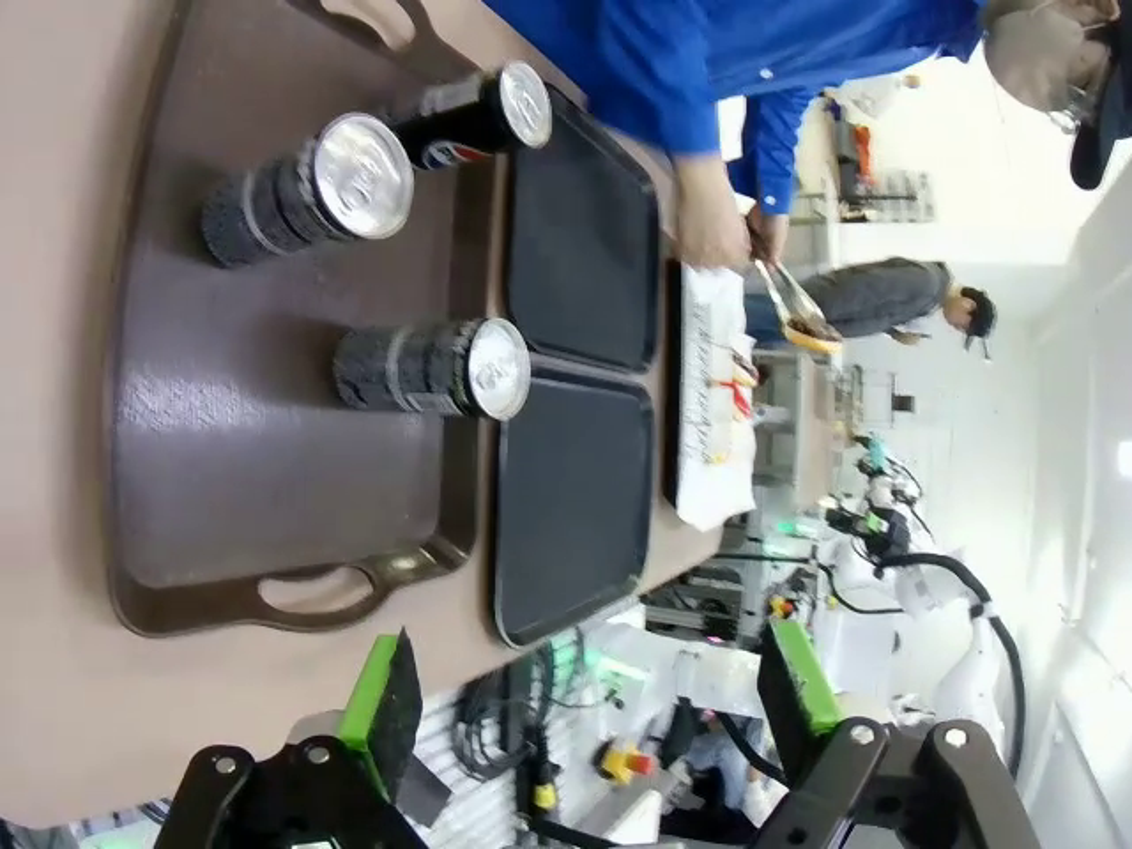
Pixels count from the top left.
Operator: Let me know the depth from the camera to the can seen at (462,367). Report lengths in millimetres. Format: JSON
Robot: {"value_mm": 315}
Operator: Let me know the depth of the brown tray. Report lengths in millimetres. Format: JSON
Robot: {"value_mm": 328}
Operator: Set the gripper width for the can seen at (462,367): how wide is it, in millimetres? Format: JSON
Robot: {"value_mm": 46}
